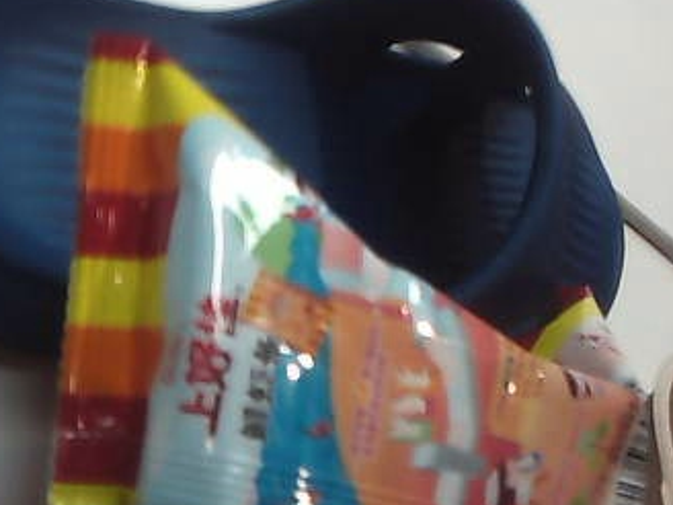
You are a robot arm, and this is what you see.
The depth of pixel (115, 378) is 14.7 cm.
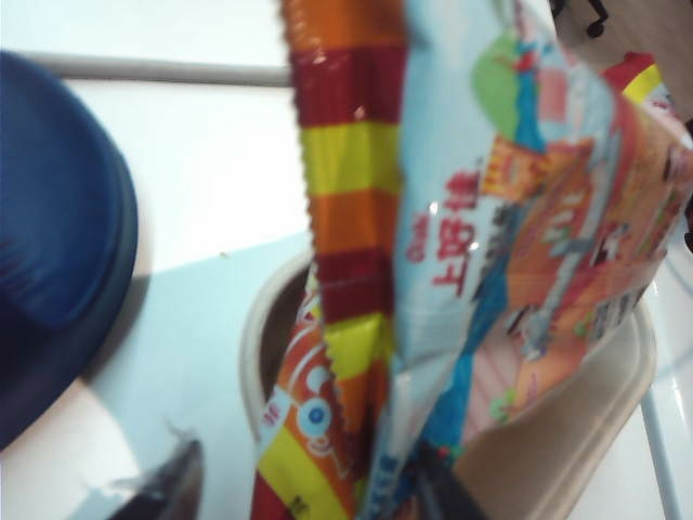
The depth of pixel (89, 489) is 14.0 cm.
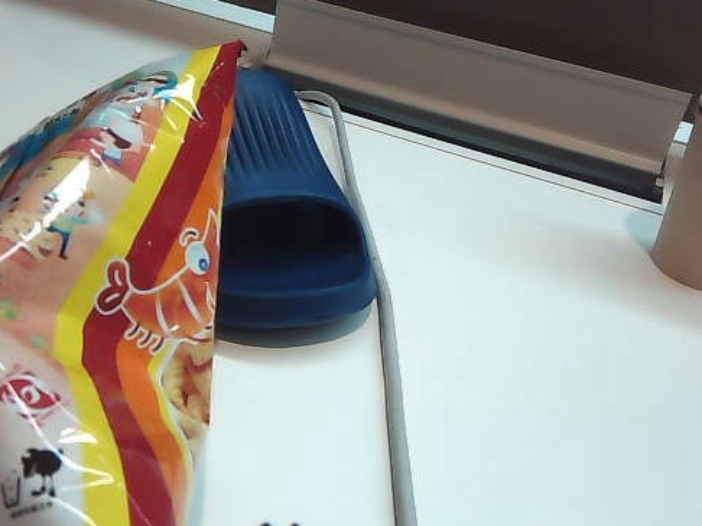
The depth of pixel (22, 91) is 50.1 cm.
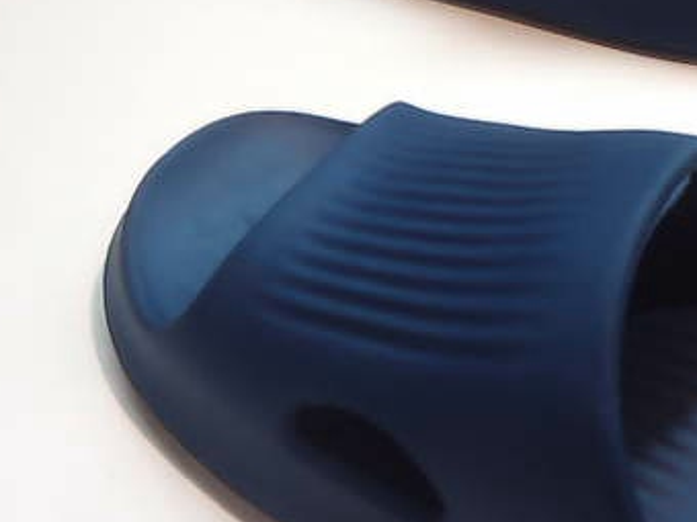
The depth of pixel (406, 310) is 17.5 cm.
